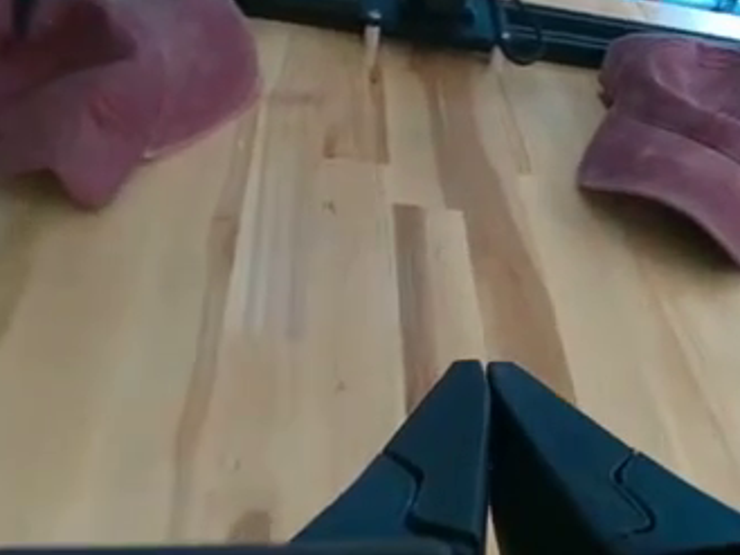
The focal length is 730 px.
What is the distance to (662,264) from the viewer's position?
44.9 cm

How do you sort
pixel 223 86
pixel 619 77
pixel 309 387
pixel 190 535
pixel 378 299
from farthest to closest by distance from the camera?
pixel 619 77
pixel 223 86
pixel 378 299
pixel 309 387
pixel 190 535

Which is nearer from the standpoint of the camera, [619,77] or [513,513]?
[513,513]

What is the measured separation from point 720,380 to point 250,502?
0.836ft

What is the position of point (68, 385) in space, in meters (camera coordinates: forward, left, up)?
(0.325, 0.129, -0.046)

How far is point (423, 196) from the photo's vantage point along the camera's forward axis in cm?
46.2

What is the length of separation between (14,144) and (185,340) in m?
0.144

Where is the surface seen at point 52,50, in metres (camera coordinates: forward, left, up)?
(0.444, 0.187, 0.135)

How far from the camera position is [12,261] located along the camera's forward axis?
372mm

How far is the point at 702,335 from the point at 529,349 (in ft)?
0.364

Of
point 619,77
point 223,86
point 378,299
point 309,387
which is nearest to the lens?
point 309,387

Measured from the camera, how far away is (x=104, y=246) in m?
0.389

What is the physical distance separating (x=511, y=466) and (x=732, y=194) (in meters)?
0.428

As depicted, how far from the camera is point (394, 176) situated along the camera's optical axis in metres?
0.473

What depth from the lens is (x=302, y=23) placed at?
0.608 metres

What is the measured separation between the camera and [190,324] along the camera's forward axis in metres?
0.360

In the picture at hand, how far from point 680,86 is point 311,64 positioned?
27.7 cm

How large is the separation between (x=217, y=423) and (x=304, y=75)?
312 mm

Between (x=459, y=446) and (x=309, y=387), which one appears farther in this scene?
(x=309, y=387)

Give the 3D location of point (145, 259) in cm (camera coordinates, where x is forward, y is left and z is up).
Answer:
(38.6, 11.5, 0.9)

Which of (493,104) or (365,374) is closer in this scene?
(365,374)

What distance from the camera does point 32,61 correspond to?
446 millimetres

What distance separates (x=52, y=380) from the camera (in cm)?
32.6
